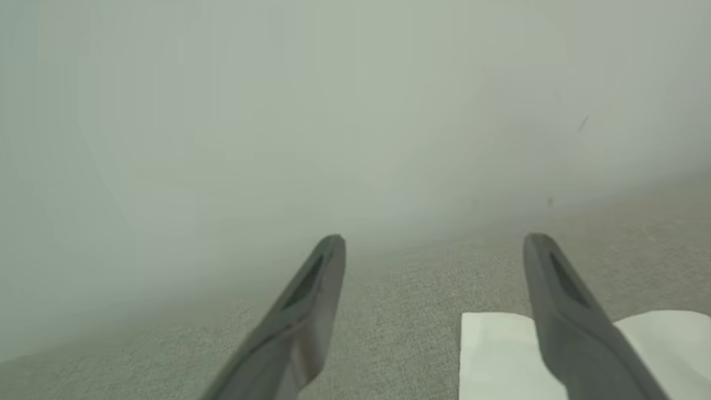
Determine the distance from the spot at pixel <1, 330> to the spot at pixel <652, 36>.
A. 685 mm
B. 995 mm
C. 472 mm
A
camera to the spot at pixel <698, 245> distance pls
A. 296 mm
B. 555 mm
A
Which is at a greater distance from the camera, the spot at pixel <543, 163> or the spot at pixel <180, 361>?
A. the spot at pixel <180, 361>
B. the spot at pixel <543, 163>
B
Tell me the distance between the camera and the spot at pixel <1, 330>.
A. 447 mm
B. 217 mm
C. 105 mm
A
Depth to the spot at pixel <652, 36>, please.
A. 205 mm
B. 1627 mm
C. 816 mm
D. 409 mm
D
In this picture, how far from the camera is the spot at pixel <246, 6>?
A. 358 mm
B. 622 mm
A
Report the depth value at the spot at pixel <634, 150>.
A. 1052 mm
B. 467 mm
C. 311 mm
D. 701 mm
B
